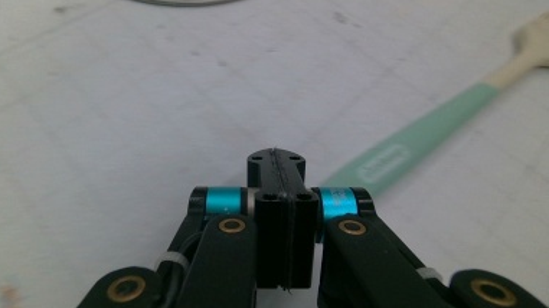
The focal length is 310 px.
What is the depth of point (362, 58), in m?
0.157
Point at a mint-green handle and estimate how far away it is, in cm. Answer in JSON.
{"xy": [384, 163], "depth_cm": 13.0}
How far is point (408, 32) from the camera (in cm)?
16.9
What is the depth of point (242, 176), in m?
0.122
